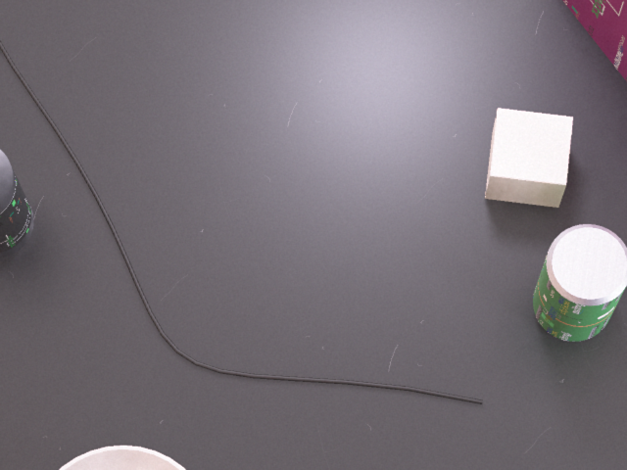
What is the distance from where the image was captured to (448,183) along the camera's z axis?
1.711 metres

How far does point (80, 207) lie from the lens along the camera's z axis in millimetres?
1709

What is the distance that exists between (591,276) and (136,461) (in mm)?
391

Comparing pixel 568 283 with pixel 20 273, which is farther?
pixel 20 273

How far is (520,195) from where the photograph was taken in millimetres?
1686

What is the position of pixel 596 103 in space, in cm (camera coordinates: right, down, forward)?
(24.3, -11.3, 173.1)

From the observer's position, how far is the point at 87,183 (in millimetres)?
1712

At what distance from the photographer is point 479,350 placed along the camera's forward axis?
5.473 ft

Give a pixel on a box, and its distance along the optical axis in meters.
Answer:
(529,158), 1.653 meters

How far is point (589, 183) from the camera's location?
1.710 meters

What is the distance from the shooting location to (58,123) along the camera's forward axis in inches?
68.16

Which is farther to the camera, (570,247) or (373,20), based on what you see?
(373,20)

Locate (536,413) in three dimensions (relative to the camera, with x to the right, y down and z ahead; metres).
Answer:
(0.183, 0.147, 1.652)

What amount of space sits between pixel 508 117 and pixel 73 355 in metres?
0.411

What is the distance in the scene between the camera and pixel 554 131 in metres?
1.659

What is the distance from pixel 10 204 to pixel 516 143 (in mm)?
415

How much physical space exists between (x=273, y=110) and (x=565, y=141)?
10.04 inches
